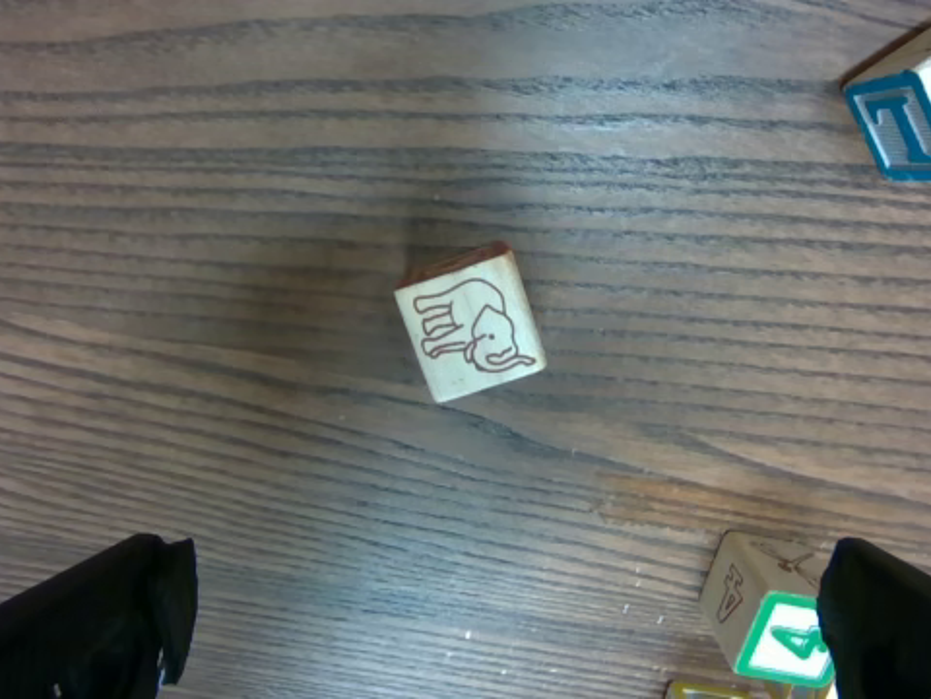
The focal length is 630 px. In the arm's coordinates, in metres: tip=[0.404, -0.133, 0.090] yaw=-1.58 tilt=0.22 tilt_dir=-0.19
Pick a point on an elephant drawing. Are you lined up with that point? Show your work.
Elephant drawing: pixel (466, 331)
Spot straight below the gripper: (468, 387)
Error right in the picture ≈ 0.000 m
Error up in the picture ≈ 0.023 m
Picture right, in the arm's axes = (cos(yaw), sin(yaw)) = (cos(-1.58), sin(-1.58)) = (-0.009, -1.000)
Picture up, in the arm's axes = (-sin(yaw), cos(yaw)) = (1.000, -0.009)
Move = error right × picture right + error up × picture up = 0.000 × (-0.009, -1.000) + 0.023 × (1.000, -0.009) = (0.023, 0.000) m
New position = tip + move = (0.404, -0.133) + (0.023, 0.000) = (0.427, -0.133) m
Length of the move = √(0.023² + 0.000²) = 0.023 m
Lined up (within 0.02 m)? 0.023 ≥ 0.02, so no
